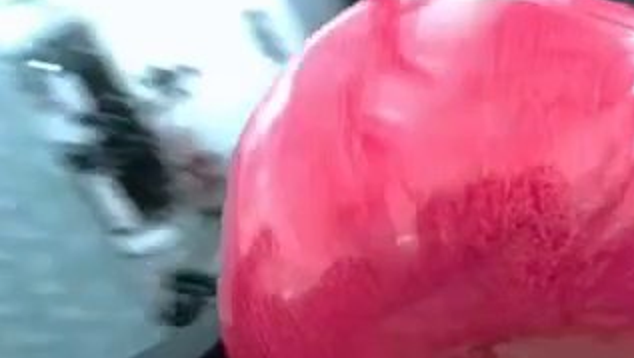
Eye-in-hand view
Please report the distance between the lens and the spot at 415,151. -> Approx. 69 mm
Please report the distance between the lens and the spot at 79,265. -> Approx. 2259 mm
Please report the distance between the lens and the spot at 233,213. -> Approx. 83 mm
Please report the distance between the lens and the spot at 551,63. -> Approx. 70 mm
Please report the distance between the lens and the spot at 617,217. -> Approx. 65 mm
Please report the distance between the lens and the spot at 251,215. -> Approx. 79 mm
